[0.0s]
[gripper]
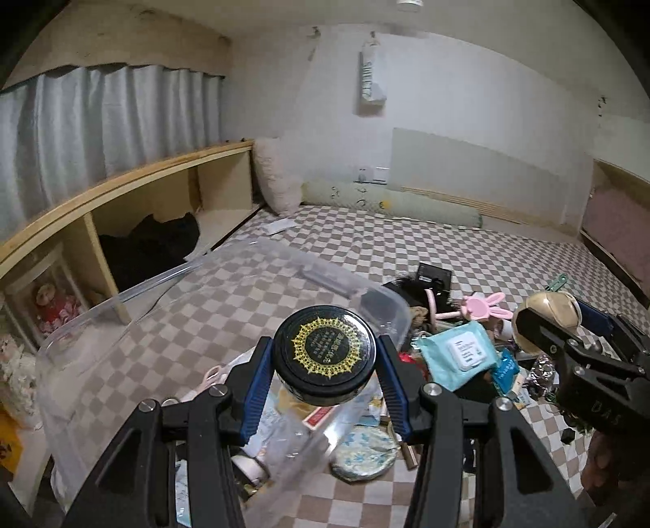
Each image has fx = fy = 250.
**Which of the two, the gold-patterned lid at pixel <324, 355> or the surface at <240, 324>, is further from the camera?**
surface at <240, 324>

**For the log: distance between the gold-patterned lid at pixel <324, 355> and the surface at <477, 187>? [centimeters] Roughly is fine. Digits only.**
133

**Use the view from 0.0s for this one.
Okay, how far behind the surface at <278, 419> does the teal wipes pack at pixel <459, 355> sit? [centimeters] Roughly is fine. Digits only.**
5

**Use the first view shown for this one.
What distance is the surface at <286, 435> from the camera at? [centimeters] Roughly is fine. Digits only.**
23

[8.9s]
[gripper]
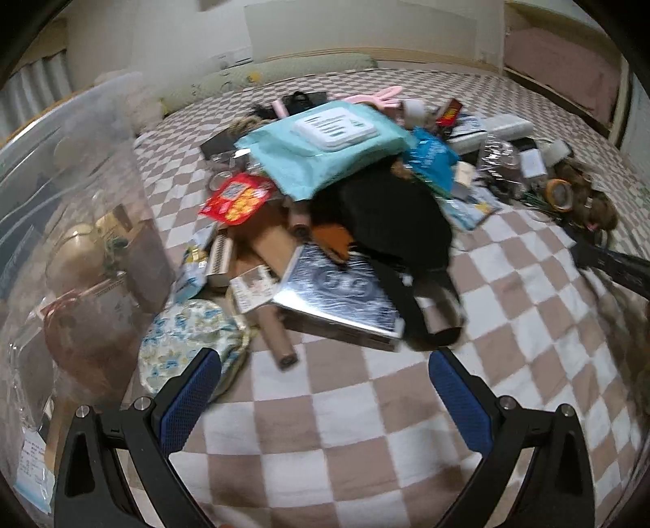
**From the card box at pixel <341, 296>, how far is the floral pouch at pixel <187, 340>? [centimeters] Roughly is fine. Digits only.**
12

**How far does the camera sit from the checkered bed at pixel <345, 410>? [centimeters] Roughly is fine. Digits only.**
14

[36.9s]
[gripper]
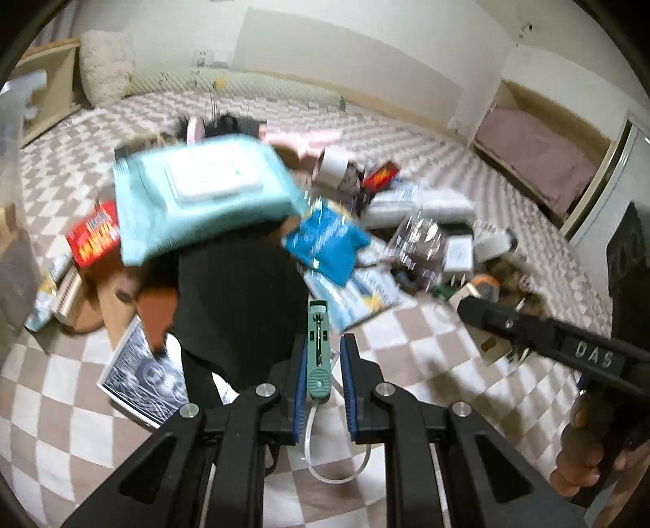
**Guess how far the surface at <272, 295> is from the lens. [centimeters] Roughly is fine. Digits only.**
17

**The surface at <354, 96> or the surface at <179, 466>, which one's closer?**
surface at <179, 466>

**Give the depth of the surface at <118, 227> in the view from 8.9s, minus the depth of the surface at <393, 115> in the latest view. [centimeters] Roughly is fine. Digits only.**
-88

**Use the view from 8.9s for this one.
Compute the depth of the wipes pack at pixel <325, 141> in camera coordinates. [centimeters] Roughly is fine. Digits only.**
19

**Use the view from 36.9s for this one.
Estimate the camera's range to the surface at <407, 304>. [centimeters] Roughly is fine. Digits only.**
25

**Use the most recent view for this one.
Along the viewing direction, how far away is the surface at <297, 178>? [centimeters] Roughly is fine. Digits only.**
27

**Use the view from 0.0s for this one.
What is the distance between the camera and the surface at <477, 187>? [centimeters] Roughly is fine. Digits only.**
104

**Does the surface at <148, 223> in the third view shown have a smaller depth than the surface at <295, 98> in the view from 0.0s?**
Yes

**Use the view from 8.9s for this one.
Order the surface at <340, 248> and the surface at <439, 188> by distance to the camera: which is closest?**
surface at <340, 248>

